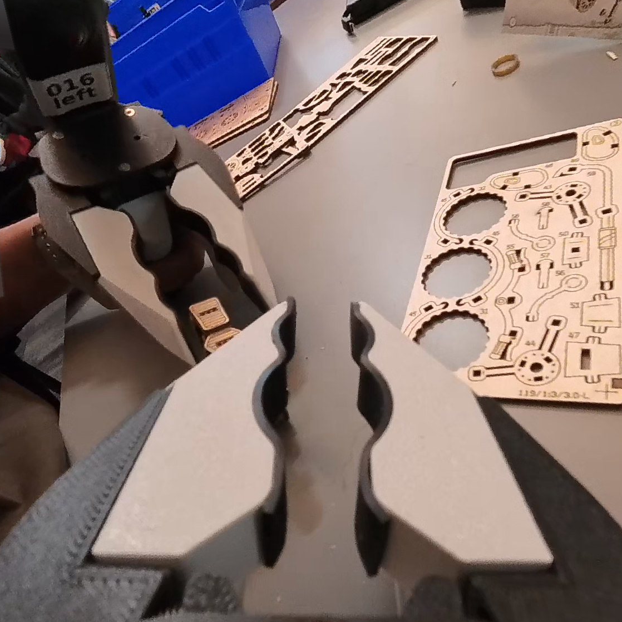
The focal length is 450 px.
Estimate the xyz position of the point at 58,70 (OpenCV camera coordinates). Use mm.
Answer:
(-120, -113, 229)

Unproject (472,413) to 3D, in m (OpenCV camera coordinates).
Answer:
(0.032, 0.021, 0.086)

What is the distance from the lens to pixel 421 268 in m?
0.233

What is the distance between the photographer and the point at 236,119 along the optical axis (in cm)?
52.6

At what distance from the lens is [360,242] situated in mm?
278

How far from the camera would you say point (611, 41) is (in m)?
0.283

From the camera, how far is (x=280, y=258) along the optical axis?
1.020 ft

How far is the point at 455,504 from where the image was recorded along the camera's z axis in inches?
2.67

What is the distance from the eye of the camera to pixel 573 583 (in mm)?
56

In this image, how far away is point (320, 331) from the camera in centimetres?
24.5

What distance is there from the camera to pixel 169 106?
585 mm

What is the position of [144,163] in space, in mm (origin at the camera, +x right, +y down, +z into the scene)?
(-88, -77, 252)
